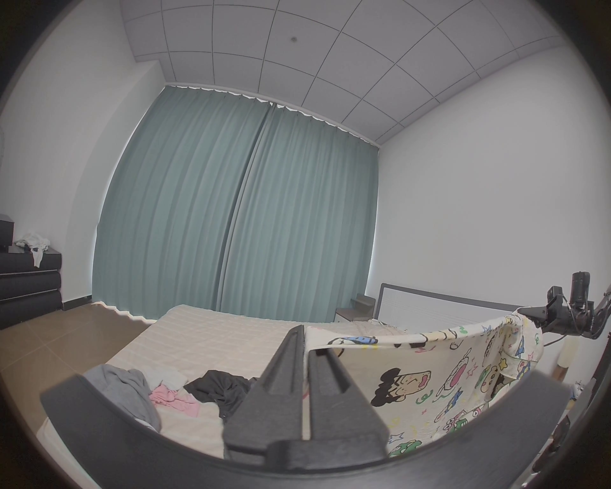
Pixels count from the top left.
I need to know if the point at (387, 260) is closer than 3m to the camera.
Yes.
I need to know if the point at (315, 165) is closer than 1.1m to the camera.
No.
I need to know if the point at (266, 172) is closer than 0.7m to the camera.
No.
I need to know if the point at (182, 143) is closer than 0.91m to the camera.
No.
I need to know if the point at (214, 161) is closer than 3m to the camera.
Yes.
